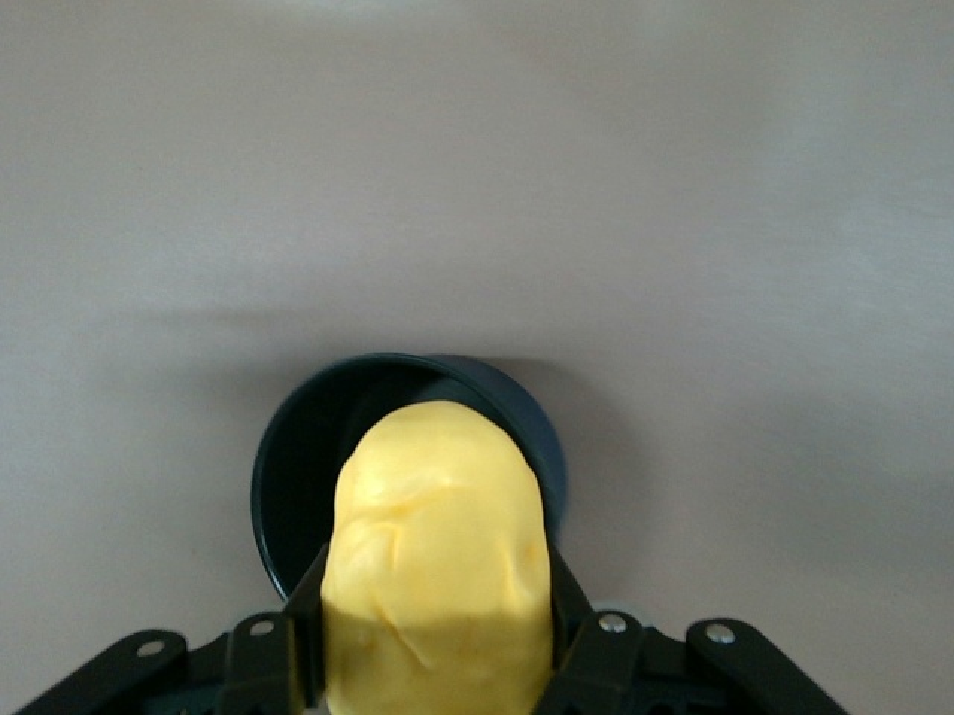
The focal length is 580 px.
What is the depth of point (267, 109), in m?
0.39
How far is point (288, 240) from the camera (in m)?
0.40
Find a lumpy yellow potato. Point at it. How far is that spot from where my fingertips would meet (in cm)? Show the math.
Where the fingertips would meet: at (442, 569), depth ≈ 16.4 cm
Lumpy yellow potato: at (436, 589), depth ≈ 11.9 cm
Forward = object depth - fingertip depth = 11.9 - 16.4 = -4.5 cm
Right of the fingertips ≈ 0.2 cm
Down from the fingertips ≈ -1.2 cm
Straight-line distance = sqrt(forward^2 + right^2 + down^2) = sqrt((-4.5)^2 + 0.2^2 + (-1.2)^2) = 4.7 cm
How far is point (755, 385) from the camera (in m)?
0.32
